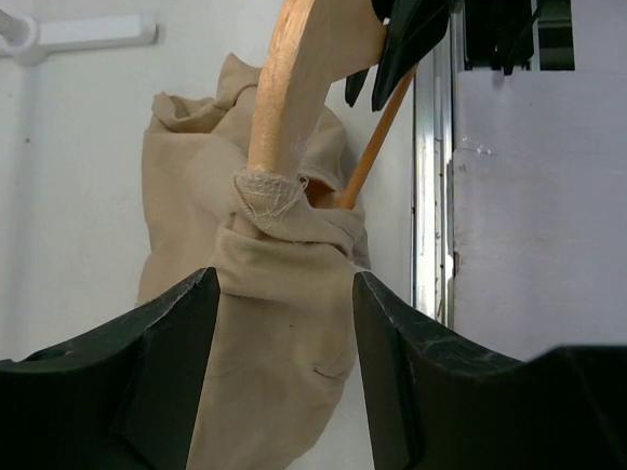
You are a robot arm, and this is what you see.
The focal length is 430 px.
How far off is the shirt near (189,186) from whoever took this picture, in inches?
about 16.9 in
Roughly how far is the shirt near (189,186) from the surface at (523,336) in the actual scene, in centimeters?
about 36.7 cm
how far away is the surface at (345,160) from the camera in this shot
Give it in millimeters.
about 473 mm
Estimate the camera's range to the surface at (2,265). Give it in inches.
about 19.9 in
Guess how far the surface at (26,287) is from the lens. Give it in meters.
about 0.496 m
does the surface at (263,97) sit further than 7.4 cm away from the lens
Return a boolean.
true
